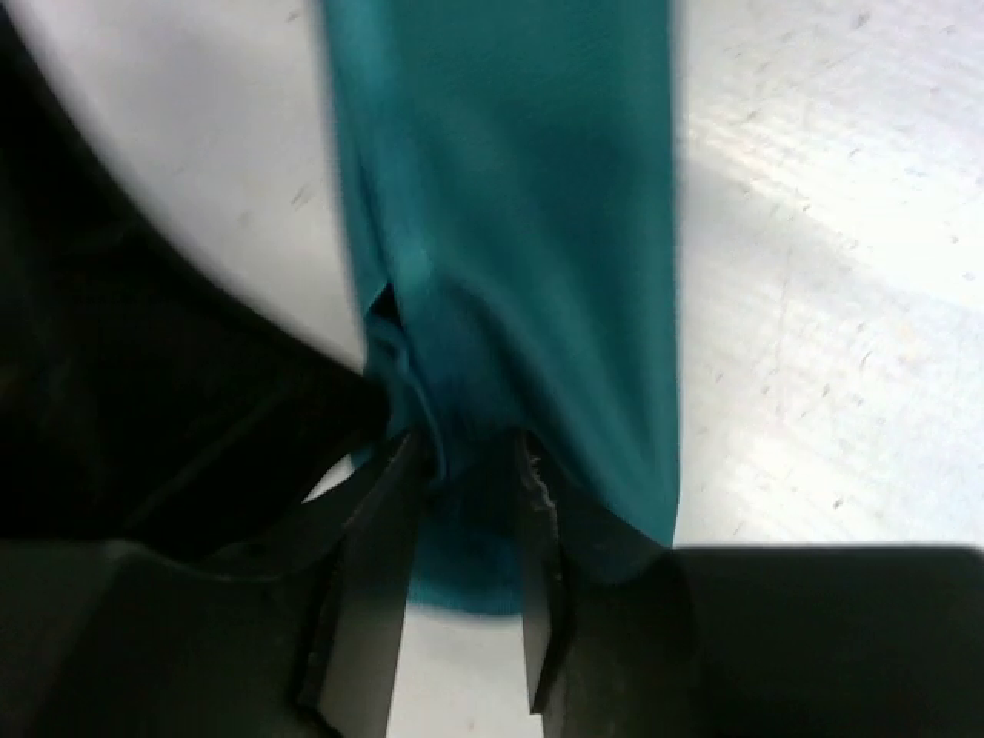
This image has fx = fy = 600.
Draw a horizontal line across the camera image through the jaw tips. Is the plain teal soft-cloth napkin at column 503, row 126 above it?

yes

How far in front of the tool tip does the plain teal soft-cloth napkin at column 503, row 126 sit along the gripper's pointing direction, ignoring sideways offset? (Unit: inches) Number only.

2.2

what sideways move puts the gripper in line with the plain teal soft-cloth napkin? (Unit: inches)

right 0.3

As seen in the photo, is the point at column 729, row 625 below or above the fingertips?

below

